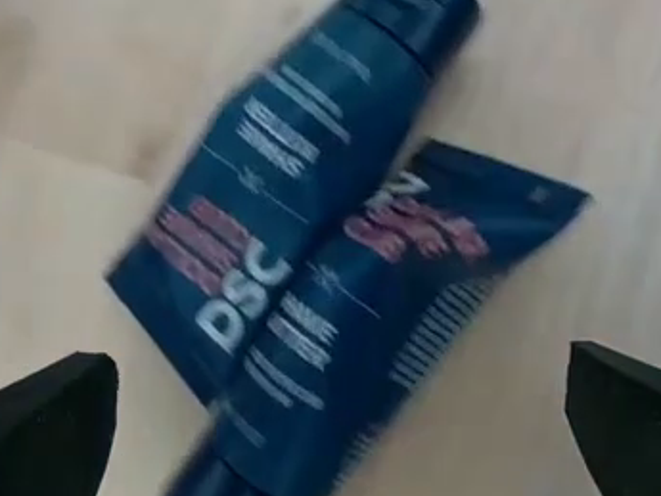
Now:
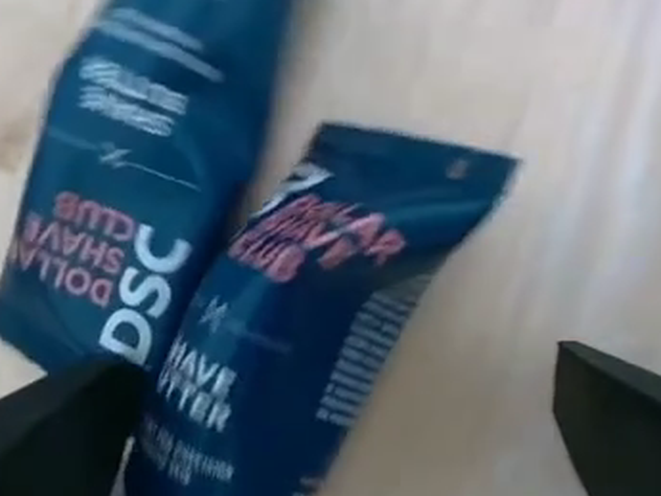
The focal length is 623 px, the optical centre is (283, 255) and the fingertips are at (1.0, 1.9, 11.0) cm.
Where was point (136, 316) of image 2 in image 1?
[231, 309]
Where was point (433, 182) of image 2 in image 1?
[516, 202]
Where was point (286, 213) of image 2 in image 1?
[391, 207]
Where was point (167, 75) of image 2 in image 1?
[309, 129]
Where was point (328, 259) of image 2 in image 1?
[425, 247]
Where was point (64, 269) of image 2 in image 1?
[184, 256]
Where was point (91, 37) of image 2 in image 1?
[258, 81]
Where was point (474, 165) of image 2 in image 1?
[551, 194]
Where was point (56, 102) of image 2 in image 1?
[217, 125]
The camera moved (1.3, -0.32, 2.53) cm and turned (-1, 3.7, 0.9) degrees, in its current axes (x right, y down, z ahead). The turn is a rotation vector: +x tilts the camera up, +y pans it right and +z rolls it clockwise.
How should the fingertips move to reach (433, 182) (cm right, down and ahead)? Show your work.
In image 1: (516, 202)
Lens distortion: small
With the camera's turn undone = (516, 202) rotated by (1, -3.7, -0.9) degrees = (471, 189)
Shift in x = 471 - 433 = 38 px
Pixels from centre = 471 - 283 = 188 px
Depth = (focal length * move right - pixels from centre * move ahead) / shift = (623 * 1.3 - 188 * 2.53) / 38 = (809.9 - 475.64) / 38 = 334.26 / 38 = 8.8 cm
Right of the camera = (x - centre x) * depth / focal length = (433 - 283) * 8.8 / 623 = 2.1 cm
Down from the camera = (y - centre y) * depth / focal length = (182 - 255) * 8.8 / 623 = -1.0 cm
From the fingertips = (right, down, depth) - fingertips = (2.1, -1.0, 8.8) - (1.0, 1.9, 11.0) = (1.1, -2.9, -2.2) cm
Between the fingers? no
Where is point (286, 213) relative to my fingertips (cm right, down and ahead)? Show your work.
In image 1: (391, 207)
Lens distortion: small
With the camera's turn undone = (391, 207) rotated by (1, -3.7, -0.9) degrees = (349, 195)
Shift in x = 349 - 286 = 63 px
Pixels from centre = 349 - 283 = 66 px
Depth = (focal length * move right - pixels from centre * move ahead) / shift = (623 * 1.3 - 66 * 2.53) / 63 = (809.9 - 166.98) / 63 = 642.92 / 63 = 10.2 cm
Right of the camera = (x - centre x) * depth / focal length = (286 - 283) * 10.2 / 623 = 0.0 cm
Down from the camera = (y - centre y) * depth / focal length = (213 - 255) * 10.2 / 623 = -0.7 cm
From the fingertips = (right, down, depth) - fingertips = (0.0, -0.7, 10.2) - (1.0, 1.9, 11.0) = (-1.0, -2.6, -0.8) cm
Between the fingers? no
